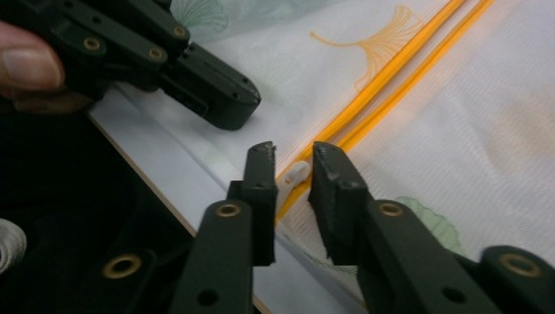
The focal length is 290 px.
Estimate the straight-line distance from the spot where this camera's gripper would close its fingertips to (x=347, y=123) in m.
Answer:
0.037

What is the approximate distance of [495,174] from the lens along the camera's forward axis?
106mm

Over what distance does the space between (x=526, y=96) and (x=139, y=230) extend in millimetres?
235

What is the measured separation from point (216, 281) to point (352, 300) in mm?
71

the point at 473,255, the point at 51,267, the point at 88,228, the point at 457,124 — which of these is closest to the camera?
the point at 473,255

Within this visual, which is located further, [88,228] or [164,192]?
[88,228]

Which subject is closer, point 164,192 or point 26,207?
point 164,192

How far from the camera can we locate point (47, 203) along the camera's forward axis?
218 mm

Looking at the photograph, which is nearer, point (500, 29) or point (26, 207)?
point (500, 29)

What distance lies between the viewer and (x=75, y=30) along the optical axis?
0.340ft

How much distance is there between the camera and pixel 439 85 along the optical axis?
0.421 feet

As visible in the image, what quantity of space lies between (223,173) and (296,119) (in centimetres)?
4.4

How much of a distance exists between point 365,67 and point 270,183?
97 millimetres

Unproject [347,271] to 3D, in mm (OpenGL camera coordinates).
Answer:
(26, -42, -104)

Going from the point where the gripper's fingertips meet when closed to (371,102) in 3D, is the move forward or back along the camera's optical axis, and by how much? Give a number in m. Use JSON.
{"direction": "forward", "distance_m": 0.020}

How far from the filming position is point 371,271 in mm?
67

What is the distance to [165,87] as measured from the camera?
0.123 m

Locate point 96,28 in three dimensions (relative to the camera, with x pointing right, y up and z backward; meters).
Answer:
(-0.068, 0.049, -0.107)

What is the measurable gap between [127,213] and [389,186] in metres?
0.195

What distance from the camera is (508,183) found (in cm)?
10.4

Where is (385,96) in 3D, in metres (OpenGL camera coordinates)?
(0.051, 0.028, -0.133)

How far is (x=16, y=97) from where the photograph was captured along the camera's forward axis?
14.3 cm

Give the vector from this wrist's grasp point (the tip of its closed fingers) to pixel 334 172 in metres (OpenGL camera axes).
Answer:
(0.007, 0.002, 0.034)

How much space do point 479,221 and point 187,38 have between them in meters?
0.139

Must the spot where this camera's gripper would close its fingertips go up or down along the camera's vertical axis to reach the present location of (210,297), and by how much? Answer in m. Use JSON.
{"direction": "down", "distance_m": 0.017}

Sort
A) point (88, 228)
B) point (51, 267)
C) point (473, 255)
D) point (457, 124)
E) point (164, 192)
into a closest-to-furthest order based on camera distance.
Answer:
point (473, 255), point (457, 124), point (164, 192), point (51, 267), point (88, 228)

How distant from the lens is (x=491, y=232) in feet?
0.321
